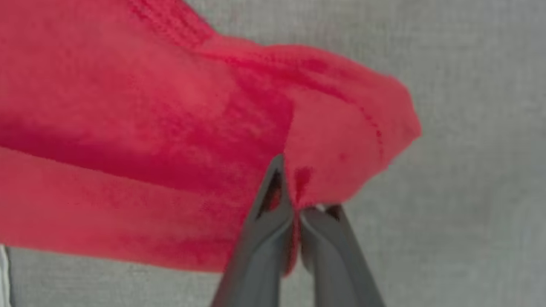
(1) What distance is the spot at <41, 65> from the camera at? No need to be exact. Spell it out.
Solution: Sixteen centimetres.
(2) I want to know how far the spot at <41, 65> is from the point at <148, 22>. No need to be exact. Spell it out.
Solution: Five centimetres.
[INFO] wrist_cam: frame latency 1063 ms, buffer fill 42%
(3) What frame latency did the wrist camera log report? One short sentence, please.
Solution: The log reported a frame latency of 1063 ms.
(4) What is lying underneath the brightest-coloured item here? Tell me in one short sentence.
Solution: The red cloth is lying on a grey, fabric-like surface.
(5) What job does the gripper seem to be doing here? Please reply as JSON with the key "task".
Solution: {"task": "gripping or handling a piece of cloth, perhaps to fold or move it"}
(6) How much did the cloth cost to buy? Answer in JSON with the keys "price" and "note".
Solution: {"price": null, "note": "The photo can't show what the cloth cost, so I can't tell."}
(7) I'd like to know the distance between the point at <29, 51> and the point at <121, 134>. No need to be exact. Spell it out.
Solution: Five centimetres.
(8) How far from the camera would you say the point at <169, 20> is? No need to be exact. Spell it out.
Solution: Fifteen centimetres.
